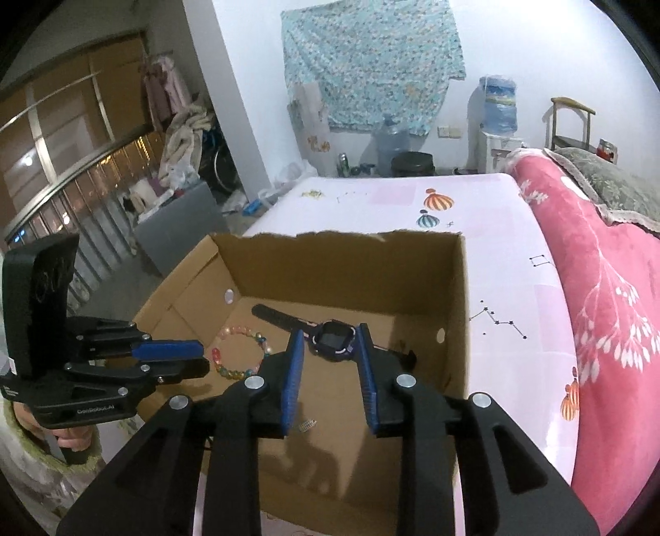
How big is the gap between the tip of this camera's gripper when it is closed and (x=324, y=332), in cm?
14.1

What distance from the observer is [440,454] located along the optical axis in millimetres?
46

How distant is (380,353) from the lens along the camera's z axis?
93 mm

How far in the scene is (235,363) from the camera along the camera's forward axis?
277 millimetres

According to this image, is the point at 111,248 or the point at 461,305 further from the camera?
the point at 111,248

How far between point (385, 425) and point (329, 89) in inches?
79.70

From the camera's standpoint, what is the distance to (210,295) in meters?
0.309

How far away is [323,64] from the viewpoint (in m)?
1.390

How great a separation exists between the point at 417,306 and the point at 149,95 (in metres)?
2.450

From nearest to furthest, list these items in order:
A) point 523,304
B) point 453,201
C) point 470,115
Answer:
point 523,304 < point 453,201 < point 470,115

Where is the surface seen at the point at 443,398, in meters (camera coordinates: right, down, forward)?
(0.038, 0.041, 0.069)

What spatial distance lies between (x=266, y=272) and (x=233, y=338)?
0.321 ft

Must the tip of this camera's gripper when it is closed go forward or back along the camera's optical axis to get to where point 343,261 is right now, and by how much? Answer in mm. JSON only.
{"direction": "forward", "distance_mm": 124}

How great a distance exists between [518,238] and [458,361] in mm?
293

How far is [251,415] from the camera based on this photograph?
0.208 feet

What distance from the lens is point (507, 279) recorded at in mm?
262

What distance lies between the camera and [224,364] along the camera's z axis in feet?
0.911

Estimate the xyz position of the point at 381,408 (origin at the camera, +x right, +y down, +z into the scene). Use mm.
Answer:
(17, 42, 69)

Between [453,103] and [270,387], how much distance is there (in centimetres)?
191.2

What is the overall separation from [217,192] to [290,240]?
6.313 ft

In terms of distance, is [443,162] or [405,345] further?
[443,162]

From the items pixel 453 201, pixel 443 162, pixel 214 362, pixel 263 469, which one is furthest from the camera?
pixel 443 162

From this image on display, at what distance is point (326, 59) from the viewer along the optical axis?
135.5 cm

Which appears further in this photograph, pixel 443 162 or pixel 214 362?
pixel 443 162

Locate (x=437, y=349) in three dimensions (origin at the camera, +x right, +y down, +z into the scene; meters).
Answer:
(0.111, 0.078, 0.231)

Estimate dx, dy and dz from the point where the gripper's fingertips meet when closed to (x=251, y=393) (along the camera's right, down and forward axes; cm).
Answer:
(-2.4, 0.1, -5.9)

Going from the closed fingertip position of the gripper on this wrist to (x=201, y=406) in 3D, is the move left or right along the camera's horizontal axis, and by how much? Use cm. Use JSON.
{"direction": "left", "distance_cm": 4.0}
